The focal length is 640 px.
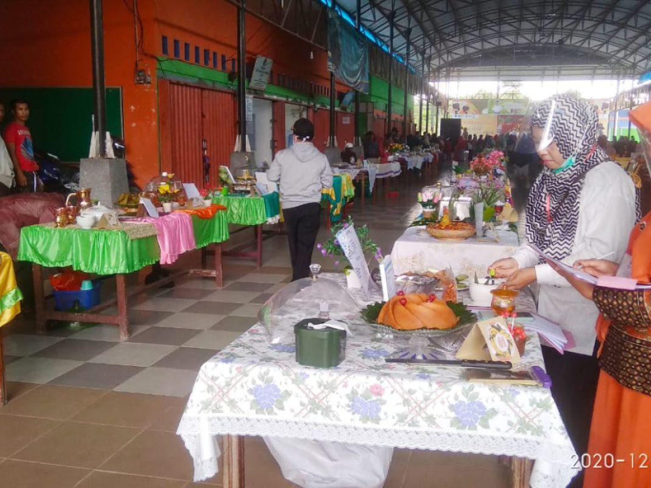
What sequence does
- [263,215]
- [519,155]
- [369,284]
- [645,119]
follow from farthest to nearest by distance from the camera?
[519,155]
[263,215]
[369,284]
[645,119]

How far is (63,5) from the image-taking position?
27.4ft

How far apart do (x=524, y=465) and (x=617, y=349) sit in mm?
374

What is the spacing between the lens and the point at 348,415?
1.55m

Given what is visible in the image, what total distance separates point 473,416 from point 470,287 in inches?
28.9

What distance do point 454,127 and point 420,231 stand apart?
24682 millimetres

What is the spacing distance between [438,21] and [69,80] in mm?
18440

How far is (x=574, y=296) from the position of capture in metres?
2.18

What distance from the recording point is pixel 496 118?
36611mm

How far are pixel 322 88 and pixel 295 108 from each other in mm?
2036

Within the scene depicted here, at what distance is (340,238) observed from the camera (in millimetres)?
2090

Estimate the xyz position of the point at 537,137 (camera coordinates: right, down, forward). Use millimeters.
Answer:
(663, -332, 2009)

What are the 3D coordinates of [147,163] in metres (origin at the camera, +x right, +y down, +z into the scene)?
(-2.33, -1.06, 8.43)

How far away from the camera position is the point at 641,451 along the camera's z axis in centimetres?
155

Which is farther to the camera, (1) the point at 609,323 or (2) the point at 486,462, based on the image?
(2) the point at 486,462

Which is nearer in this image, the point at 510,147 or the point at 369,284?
the point at 369,284

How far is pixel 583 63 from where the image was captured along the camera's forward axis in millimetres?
33294

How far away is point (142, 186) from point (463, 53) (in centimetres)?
2653

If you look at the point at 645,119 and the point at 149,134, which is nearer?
the point at 645,119

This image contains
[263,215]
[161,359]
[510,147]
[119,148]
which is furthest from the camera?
[510,147]

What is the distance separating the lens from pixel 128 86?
8.28 m

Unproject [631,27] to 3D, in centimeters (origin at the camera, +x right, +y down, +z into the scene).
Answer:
(1164, -822, 2444)

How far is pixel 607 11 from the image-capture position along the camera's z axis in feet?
77.8
